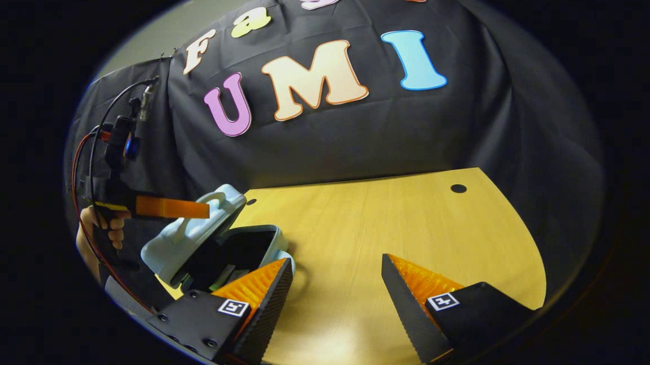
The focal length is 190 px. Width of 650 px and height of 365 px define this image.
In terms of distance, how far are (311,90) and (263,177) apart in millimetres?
511

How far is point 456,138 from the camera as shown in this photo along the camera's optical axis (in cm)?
52.9

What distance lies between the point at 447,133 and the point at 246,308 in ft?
2.39

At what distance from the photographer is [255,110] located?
25.80 inches

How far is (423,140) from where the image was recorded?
0.56 metres

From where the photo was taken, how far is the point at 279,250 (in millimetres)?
401

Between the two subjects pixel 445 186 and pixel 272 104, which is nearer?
pixel 445 186

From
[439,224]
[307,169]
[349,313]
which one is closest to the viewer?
[349,313]

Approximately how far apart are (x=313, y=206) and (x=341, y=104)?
0.42 metres

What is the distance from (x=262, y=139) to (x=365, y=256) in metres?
0.64

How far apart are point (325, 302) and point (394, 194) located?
428 millimetres

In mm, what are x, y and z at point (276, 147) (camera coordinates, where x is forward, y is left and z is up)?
(726, 203, 165)

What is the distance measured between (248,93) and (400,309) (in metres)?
0.84

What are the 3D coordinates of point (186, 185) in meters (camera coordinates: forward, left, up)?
(0.902, 0.884, -0.017)

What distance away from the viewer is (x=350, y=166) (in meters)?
0.70

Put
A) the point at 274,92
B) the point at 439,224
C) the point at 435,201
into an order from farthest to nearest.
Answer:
the point at 274,92, the point at 435,201, the point at 439,224

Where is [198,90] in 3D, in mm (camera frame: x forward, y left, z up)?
(658, 687, 553)

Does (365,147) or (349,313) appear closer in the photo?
(349,313)

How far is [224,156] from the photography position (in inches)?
31.96

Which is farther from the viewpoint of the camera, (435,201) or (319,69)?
(319,69)

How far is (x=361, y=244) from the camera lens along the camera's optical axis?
1.351 ft

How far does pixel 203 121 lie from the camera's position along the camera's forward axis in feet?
2.42

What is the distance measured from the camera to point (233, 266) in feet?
1.34
